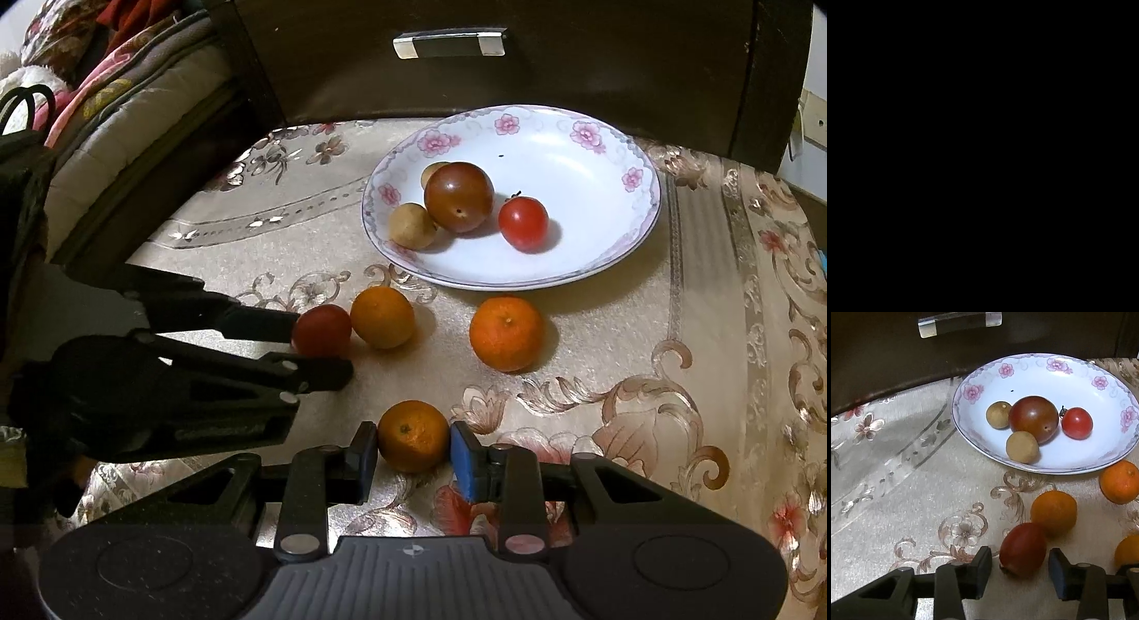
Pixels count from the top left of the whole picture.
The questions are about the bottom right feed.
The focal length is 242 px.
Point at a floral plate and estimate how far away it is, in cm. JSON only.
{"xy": [1122, 442], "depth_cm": 19.5}
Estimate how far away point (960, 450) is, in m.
0.219
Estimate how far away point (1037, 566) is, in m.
0.151
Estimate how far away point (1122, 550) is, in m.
0.150
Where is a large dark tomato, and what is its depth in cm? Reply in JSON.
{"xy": [1033, 419], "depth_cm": 18.7}
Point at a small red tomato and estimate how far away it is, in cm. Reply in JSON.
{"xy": [1077, 422], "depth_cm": 20.3}
